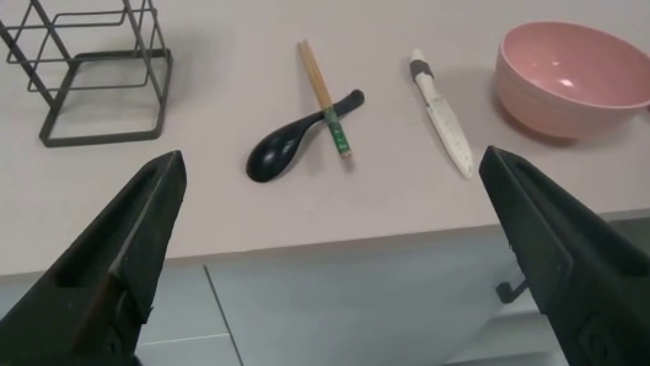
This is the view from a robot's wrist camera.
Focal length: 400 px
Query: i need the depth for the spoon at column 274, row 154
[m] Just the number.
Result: 0.366
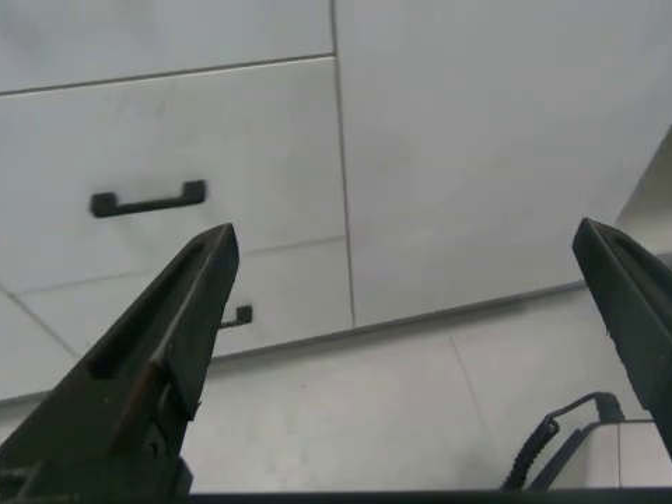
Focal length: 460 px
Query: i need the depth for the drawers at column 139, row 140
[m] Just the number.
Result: 0.416
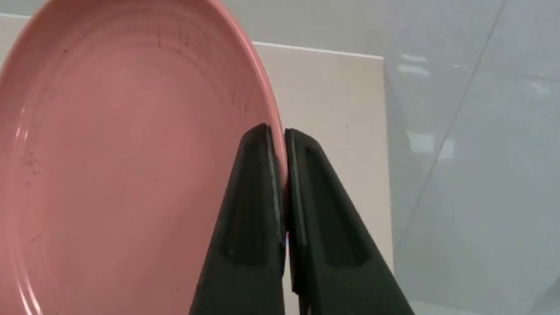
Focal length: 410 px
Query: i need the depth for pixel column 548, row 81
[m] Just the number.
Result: 0.710
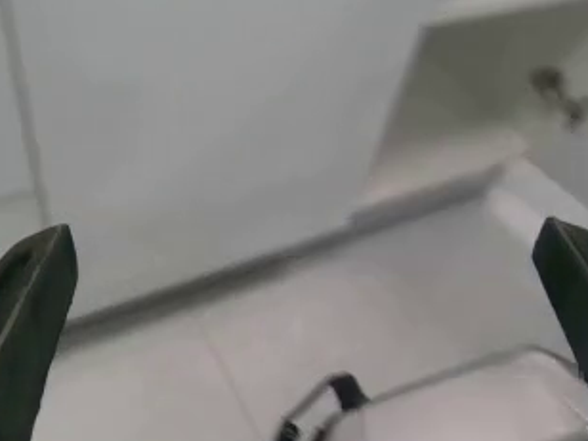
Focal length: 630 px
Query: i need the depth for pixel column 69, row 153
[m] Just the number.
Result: 0.523
